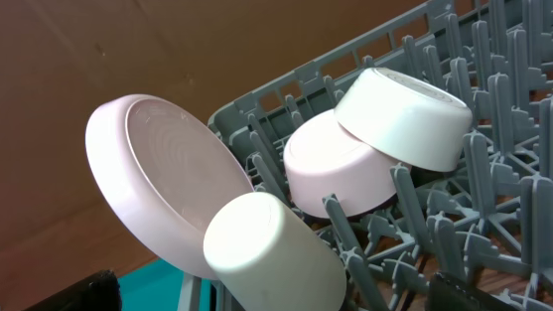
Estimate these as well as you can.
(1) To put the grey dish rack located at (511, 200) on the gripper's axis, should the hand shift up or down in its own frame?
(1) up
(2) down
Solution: 2
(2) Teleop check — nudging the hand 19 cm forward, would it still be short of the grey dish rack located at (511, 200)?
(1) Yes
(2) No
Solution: 2
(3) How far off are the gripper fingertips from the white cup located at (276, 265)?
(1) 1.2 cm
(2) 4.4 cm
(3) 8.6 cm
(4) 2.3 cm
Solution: 3
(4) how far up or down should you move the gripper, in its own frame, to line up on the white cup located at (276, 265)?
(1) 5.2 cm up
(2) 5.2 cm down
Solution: 2
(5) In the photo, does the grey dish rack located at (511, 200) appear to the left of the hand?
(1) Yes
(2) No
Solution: 2
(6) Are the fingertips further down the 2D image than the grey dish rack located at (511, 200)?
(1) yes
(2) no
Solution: 1
